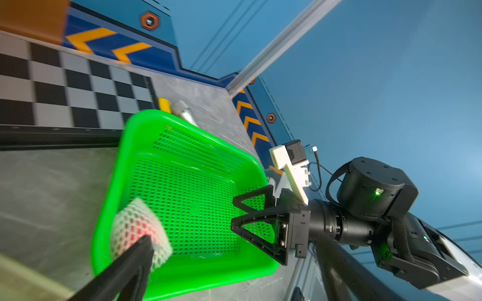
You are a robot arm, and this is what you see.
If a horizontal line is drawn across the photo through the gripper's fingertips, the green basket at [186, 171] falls above it.
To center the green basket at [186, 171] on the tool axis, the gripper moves 12.1 centimeters to the left and 15.0 centimeters down.
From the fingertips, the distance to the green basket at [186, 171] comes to 34.4 centimeters.
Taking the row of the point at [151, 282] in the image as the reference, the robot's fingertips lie above it.
